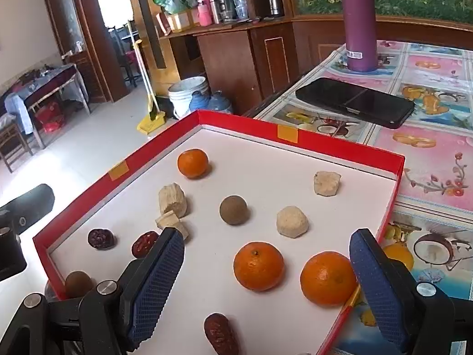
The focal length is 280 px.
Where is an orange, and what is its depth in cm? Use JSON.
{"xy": [259, 268], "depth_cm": 16.1}
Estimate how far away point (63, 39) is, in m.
3.458
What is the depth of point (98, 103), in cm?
336.5
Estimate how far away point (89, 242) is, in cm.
20.9
